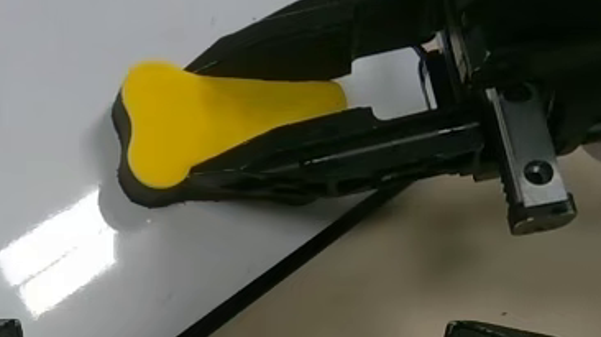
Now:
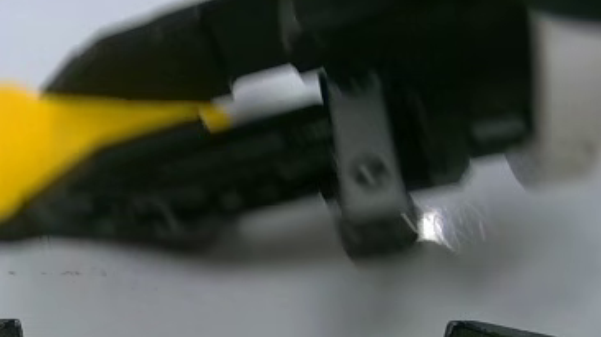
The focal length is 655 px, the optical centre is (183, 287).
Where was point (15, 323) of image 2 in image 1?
on the gripper
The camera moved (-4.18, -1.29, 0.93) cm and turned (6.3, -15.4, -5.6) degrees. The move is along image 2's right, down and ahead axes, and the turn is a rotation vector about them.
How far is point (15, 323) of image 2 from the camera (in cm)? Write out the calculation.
Match in image 1: it moves with the camera, so can't triangulate
Depth by eye ≈ 10.4 cm
